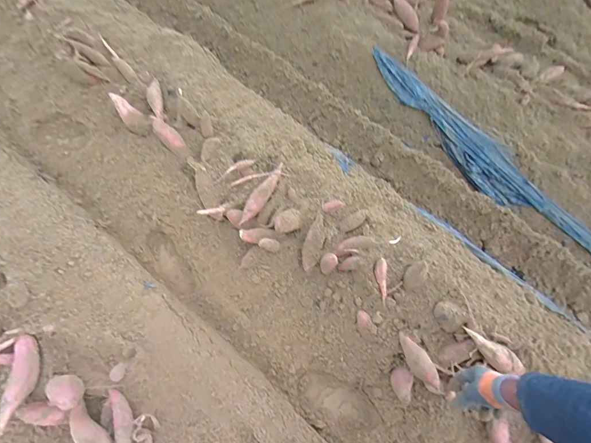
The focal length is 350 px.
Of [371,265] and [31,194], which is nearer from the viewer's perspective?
[371,265]

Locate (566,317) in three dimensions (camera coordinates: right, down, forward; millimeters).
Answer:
(1049, 373, 1366)

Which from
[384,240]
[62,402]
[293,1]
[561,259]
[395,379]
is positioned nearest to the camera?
[62,402]

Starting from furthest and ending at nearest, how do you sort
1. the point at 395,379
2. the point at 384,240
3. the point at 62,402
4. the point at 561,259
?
1. the point at 561,259
2. the point at 384,240
3. the point at 395,379
4. the point at 62,402

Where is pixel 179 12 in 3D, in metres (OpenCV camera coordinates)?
(-0.684, -1.221, 2.007)

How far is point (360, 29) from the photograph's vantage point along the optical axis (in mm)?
1947

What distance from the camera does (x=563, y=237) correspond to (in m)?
1.612

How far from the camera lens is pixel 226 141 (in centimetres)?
147.8

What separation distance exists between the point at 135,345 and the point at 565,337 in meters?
1.509

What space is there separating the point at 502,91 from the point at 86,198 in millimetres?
2069

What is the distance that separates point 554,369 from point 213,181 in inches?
53.84

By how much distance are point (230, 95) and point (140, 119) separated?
42.5 centimetres

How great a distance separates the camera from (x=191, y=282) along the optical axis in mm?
1390

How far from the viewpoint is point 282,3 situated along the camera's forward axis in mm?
2052

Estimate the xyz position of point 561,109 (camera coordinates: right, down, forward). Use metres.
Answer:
(1.320, -0.555, 1.749)

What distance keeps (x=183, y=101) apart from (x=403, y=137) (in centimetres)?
113.0

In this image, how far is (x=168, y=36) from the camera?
1751 millimetres

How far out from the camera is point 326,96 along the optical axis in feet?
5.720

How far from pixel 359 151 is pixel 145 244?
3.542ft

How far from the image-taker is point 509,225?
150.1 cm

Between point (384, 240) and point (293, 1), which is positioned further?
point (293, 1)

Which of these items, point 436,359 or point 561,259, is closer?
point 436,359

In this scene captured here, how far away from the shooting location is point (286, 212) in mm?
1272
